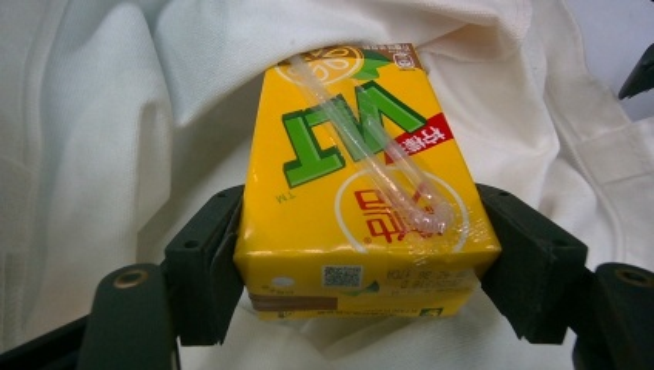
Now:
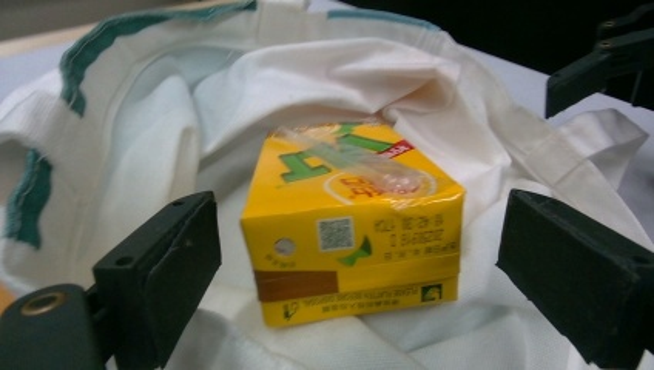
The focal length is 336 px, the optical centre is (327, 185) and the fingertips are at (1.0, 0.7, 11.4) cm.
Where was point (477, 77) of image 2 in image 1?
[548, 20]
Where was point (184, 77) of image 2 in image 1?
[138, 4]
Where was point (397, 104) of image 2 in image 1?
[433, 46]
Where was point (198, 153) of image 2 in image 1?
[169, 130]
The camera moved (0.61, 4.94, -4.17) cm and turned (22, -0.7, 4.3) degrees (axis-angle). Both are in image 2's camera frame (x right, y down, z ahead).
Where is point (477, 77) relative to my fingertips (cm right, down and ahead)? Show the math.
Same point in image 1: (548, 20)
Lens distortion: small
Corrected for the turn = (548, 20) rotated by (-22, 0.7, -4.3) degrees = (522, 146)
Shift in y = 146 - 77 = 69 px
Pixels from centre = 146 - 185 = -39 px
Depth = (focal length × move down - pixels from centre × move ahead) / shift = (336 × 4.94 - (-39) × (-4.17)) / 69 = (1659.84 - 162.63) / 69 = 1497.21 / 69 = 21.7 cm
Right of the camera = (x - centre x) × depth / focal length = (477 - 327) × 21.7 / 336 = 9.7 cm
Down from the camera = (y - centre y) × depth / focal length = (77 - 185) × 21.7 / 336 = -7.0 cm
From the fingertips = (right, down, depth) - fingertips = (9.7, -7.0, 21.7) - (1.0, 0.7, 11.4) = (8.7, -7.7, 10.3) cm
If I closed now, would that point be between the fingertips? no
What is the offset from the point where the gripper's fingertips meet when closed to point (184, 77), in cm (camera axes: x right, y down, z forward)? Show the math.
Same point in image 1: (138, 4)
Lens distortion: small
Corrected for the turn = (138, 4) rotated by (-22, 0.7, -4.3) degrees = (156, 161)
Shift in y = 161 - 77 = 84 px
Pixels from centre = 161 - 185 = -24 px
Depth = (focal length × move down - pixels from centre × move ahead) / shift = (336 × 4.94 - (-24) × (-4.17)) / 84 = (1659.84 - 100.08) / 84 = 1559.76 / 84 = 18.6 cm
Right of the camera = (x - centre x) × depth / focal length = (184 - 327) × 18.6 / 336 = -7.9 cm
Down from the camera = (y - centre y) × depth / focal length = (77 - 185) × 18.6 / 336 = -6.0 cm
From the fingertips = (right, down, depth) - fingertips = (-7.9, -6.0, 18.6) - (1.0, 0.7, 11.4) = (-8.9, -6.7, 7.2) cm
If I closed now, would that point be between the fingertips? no
